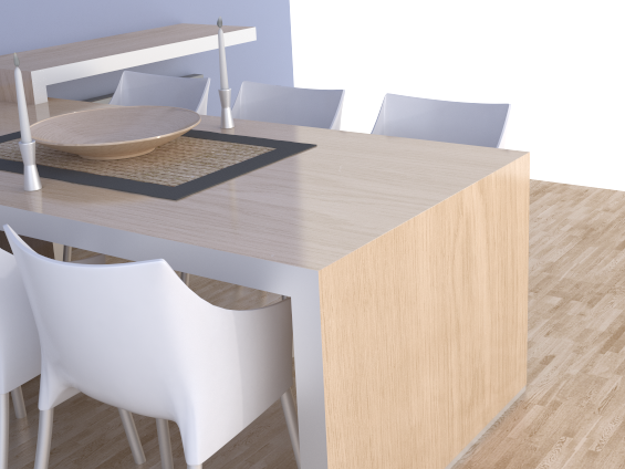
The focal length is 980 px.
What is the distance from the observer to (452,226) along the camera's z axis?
2314 millimetres

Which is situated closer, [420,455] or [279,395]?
[279,395]

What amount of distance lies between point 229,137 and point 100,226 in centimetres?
82

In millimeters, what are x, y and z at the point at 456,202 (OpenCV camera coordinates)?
(341, -75, 2312)

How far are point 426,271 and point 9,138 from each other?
150 cm

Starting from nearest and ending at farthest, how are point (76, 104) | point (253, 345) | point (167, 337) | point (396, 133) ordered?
point (167, 337), point (253, 345), point (396, 133), point (76, 104)

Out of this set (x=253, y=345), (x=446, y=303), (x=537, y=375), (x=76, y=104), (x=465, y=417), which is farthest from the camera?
(x=76, y=104)

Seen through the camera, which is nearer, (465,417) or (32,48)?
(465,417)

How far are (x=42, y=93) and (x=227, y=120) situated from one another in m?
0.92

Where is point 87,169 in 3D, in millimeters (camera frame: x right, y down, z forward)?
(-604, -175, 2665)

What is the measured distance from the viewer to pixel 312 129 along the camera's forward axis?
9.86 feet

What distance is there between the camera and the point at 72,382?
2056 millimetres

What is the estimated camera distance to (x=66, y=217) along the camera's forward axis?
2273mm

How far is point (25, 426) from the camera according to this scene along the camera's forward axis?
2835mm

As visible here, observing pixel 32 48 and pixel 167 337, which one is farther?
pixel 32 48

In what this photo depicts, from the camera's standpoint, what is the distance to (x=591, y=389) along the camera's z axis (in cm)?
285

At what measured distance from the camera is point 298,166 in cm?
260

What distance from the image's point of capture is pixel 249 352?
1994 millimetres

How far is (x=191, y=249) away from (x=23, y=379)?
55cm

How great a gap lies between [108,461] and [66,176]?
757 mm

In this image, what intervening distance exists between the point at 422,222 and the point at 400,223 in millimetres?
92

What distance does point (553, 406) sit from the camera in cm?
277

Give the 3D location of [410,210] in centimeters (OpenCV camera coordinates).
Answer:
(22, -5, 220)
